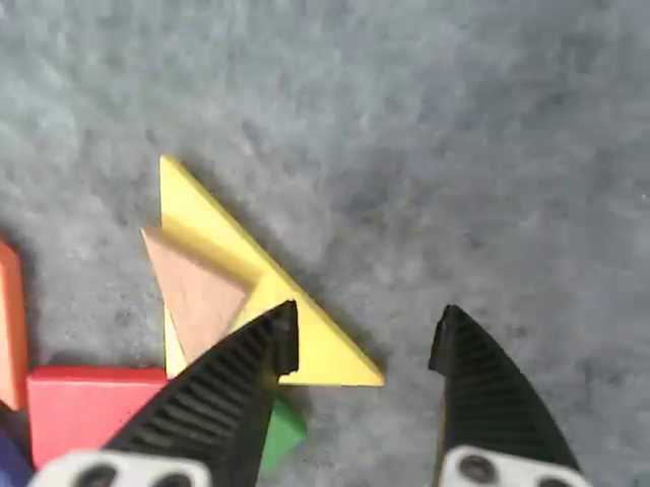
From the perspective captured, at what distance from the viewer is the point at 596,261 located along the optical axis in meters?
0.150

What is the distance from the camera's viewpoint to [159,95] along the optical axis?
0.453 feet

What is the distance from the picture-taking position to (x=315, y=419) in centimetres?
16.0

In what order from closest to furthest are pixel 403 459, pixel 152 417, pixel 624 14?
1. pixel 152 417
2. pixel 624 14
3. pixel 403 459

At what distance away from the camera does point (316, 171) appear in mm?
143

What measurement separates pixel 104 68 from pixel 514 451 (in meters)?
0.142

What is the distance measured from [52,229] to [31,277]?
0.058ft

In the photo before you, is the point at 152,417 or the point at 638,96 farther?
the point at 638,96

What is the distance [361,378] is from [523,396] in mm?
66

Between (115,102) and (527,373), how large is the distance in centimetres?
15.9

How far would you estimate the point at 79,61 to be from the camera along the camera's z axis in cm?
13.6

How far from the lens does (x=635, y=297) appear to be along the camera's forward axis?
0.153 meters

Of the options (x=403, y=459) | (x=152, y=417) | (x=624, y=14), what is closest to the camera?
(x=152, y=417)

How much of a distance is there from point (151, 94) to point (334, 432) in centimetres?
12.6

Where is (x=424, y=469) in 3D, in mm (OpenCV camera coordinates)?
(37, 82, 164)

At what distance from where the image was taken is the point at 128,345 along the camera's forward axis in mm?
154

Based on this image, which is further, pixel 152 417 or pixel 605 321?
pixel 605 321

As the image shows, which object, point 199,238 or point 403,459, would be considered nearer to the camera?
point 199,238

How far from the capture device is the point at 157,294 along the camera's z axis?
150 millimetres

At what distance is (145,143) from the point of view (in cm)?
14.1

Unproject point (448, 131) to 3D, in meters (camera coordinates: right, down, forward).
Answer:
(0.039, -0.033, 0.141)

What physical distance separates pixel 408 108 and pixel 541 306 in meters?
0.079

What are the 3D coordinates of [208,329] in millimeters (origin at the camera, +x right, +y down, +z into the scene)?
(-34, 28, 143)
